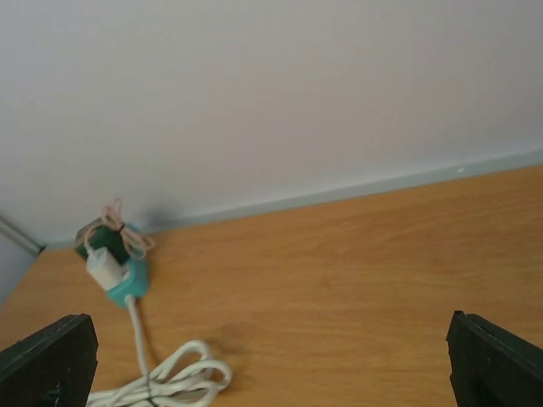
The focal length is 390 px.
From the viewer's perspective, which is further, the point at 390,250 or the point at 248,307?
the point at 248,307

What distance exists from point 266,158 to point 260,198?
0.082 metres

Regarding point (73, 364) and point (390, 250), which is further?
point (390, 250)

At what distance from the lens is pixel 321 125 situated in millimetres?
438

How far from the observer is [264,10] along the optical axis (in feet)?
1.149

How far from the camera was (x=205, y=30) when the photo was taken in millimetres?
379

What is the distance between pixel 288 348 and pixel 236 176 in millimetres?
252

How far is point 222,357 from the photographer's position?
0.405 metres

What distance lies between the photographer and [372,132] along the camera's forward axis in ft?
1.406

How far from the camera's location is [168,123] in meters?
0.492

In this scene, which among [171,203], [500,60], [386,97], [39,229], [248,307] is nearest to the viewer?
[500,60]

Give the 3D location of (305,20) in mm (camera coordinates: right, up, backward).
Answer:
(31, 168, -349)

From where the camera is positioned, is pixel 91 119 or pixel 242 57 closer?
pixel 242 57

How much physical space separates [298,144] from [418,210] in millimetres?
157

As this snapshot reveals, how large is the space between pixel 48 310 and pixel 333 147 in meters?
0.548

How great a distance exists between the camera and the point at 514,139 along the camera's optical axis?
0.395 meters

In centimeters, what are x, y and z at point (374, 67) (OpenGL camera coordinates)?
(9.9, 13.2, -36.9)

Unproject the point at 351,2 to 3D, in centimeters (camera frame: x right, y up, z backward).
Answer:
(6.9, 17.4, -32.8)

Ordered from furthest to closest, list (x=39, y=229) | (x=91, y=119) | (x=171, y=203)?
(x=39, y=229)
(x=171, y=203)
(x=91, y=119)

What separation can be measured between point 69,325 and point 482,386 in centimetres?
9.0

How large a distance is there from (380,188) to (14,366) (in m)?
0.444

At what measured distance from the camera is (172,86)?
444 mm

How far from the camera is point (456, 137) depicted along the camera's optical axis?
40.8 cm
